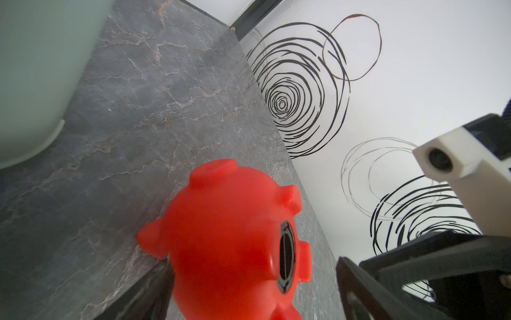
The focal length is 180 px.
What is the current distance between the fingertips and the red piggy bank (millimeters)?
About 22mm

